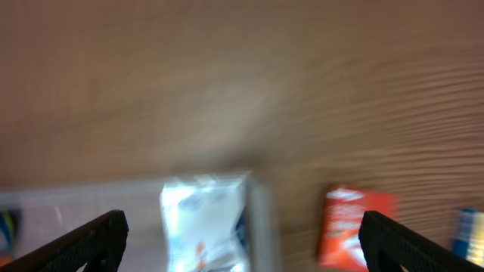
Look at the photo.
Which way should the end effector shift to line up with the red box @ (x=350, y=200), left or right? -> For the red box @ (x=350, y=200), it's right.
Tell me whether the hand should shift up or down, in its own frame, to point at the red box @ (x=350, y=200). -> It's down.
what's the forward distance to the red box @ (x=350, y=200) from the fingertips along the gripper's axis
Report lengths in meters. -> The red box @ (x=350, y=200): 0.137m.
